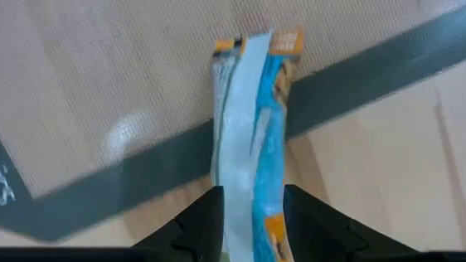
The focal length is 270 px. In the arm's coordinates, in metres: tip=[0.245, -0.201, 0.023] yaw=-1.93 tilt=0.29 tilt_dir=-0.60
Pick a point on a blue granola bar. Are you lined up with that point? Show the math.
Blue granola bar: at (254, 157)
Spot straight below the gripper: (252, 192)
Offset right in the image ≈ 0.001 m
Offset up in the image ≈ 0.015 m
Image right, in the arm's axes = (cos(yaw), sin(yaw)) = (cos(-1.93), sin(-1.93)) = (-0.352, -0.936)
Image up, in the arm's axes = (-sin(yaw), cos(yaw)) = (0.936, -0.352)
Move = offset right × image right + offset up × image up = 0.001 × (-0.352, -0.936) + 0.015 × (0.936, -0.352) = (0.014, -0.006) m
New position = tip + move = (0.245, -0.201) + (0.014, -0.006) = (0.259, -0.207) m
Length of the move = √(0.014² + (-0.006)²) = 0.015 m
Lined up (within 0.02 m)? 0.015 < 0.02, so yes
